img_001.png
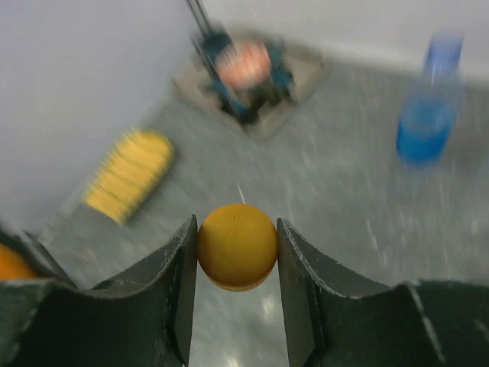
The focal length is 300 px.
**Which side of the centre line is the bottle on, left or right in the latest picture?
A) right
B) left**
A

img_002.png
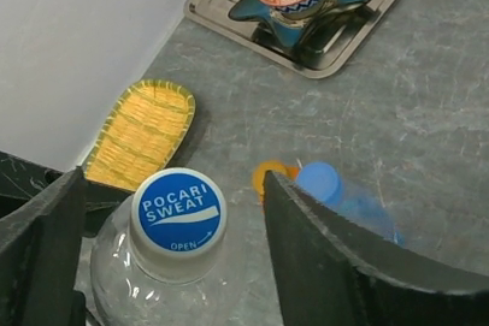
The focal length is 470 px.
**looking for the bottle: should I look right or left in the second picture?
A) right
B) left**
B

